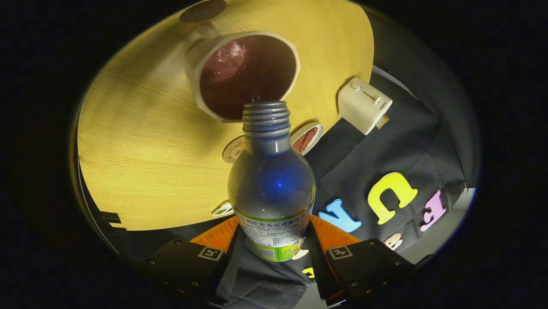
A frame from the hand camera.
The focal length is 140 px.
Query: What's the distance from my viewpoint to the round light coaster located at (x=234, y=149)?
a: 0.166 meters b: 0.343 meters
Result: b
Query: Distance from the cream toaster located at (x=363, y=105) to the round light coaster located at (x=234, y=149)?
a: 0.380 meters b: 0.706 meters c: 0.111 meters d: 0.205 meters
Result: a
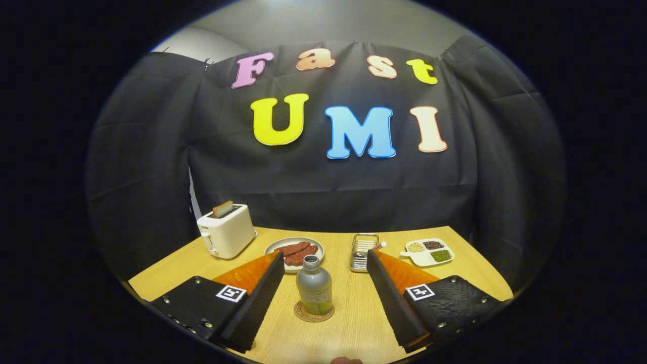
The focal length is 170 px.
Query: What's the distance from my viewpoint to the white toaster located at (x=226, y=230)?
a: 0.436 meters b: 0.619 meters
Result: a
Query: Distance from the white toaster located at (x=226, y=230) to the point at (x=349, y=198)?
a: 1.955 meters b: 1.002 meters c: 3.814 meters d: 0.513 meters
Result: d
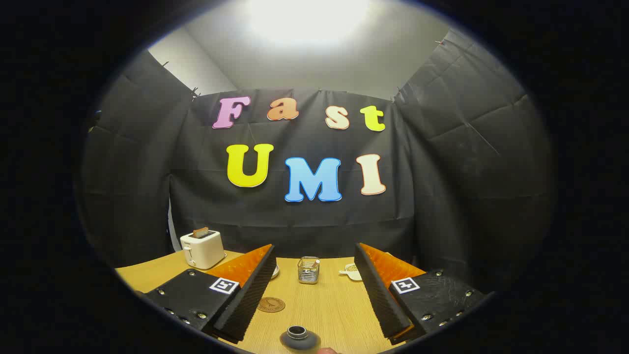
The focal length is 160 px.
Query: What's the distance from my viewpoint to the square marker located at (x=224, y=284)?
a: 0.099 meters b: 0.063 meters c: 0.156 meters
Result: b
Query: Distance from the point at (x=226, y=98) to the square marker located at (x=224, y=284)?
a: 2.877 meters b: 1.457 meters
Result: b
